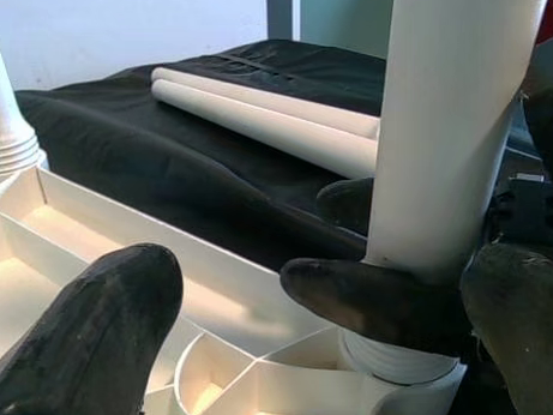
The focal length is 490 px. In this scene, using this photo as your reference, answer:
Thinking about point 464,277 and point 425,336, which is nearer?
point 464,277

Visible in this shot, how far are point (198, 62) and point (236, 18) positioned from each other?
0.141 meters

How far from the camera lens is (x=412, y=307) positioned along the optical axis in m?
0.171

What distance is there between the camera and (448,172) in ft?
0.525

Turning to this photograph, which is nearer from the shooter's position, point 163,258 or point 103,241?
point 163,258

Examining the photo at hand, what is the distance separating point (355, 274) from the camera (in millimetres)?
177

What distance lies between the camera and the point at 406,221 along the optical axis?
0.174 m

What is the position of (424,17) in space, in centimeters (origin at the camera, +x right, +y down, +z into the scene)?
(4.3, -5.5, 14.3)

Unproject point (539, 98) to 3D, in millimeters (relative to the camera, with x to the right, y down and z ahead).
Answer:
(70, -29, 128)

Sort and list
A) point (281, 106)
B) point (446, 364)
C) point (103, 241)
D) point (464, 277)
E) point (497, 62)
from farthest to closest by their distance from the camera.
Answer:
point (281, 106)
point (103, 241)
point (446, 364)
point (497, 62)
point (464, 277)

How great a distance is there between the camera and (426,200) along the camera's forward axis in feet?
0.548

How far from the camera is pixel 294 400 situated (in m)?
0.208

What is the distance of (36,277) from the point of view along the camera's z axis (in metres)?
0.302

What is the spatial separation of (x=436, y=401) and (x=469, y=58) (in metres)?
0.134

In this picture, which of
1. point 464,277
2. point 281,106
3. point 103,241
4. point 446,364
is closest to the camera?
point 464,277

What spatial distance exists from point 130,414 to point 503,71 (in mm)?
134

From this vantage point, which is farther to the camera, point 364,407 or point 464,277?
point 364,407

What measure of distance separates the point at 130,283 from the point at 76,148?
419 millimetres

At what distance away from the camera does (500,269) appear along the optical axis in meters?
0.086

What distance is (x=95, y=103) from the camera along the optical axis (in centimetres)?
59.4

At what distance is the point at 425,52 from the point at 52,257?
24.7cm

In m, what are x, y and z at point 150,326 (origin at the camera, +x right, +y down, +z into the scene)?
(-0.022, 0.021, 0.083)
